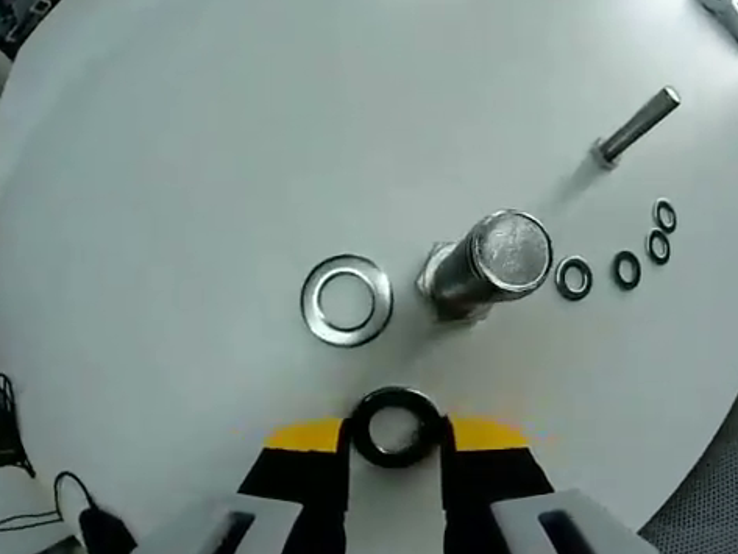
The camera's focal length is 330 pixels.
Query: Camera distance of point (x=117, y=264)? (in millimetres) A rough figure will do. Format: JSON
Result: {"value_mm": 144}
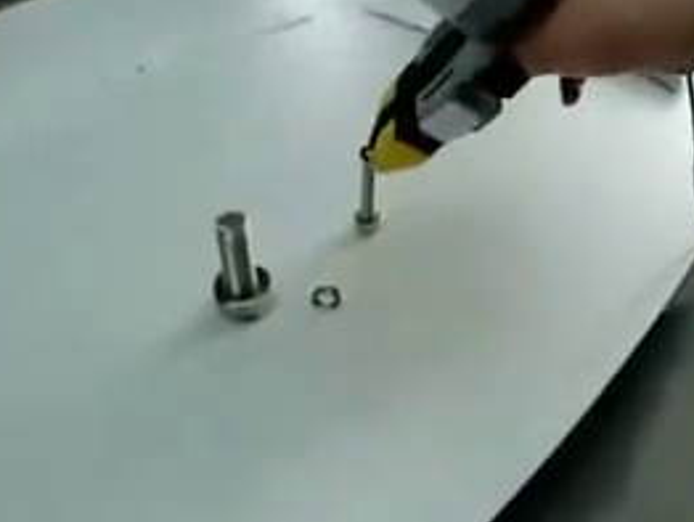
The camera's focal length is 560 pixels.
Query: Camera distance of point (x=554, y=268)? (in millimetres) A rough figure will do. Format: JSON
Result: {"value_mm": 384}
